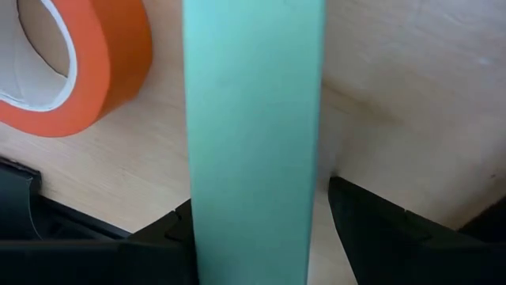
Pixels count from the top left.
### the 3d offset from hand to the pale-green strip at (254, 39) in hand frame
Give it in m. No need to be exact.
left by 0.01, up by 0.06, back by 0.04

